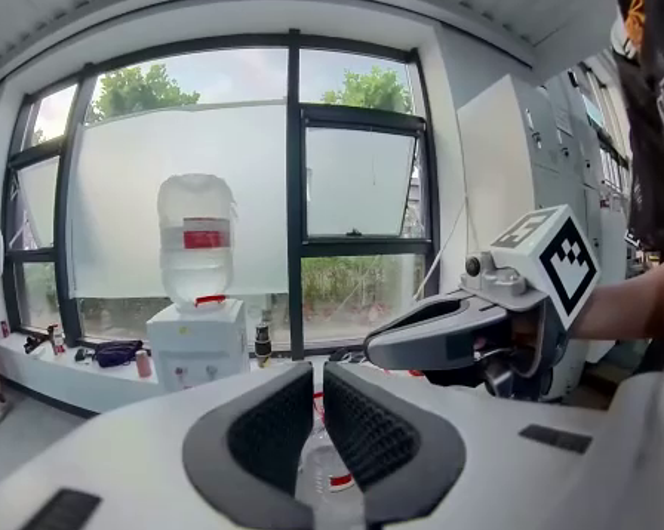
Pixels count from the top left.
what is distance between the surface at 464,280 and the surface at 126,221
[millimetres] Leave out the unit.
1721
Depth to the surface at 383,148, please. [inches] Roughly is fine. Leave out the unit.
54
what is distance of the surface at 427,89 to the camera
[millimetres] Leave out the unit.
1308
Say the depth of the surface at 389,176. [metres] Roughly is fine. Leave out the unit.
1.39
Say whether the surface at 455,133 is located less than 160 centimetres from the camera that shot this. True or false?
True.
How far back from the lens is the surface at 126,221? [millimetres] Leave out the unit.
1099
